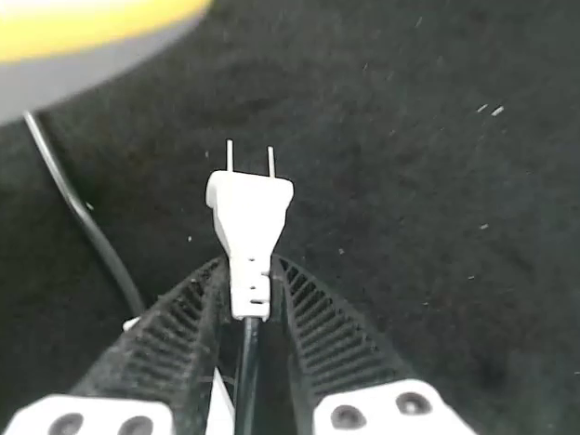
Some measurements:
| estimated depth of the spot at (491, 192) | 6 inches |
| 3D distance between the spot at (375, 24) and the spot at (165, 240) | 4 inches |
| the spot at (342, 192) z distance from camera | 6 inches |
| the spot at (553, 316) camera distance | 6 inches |
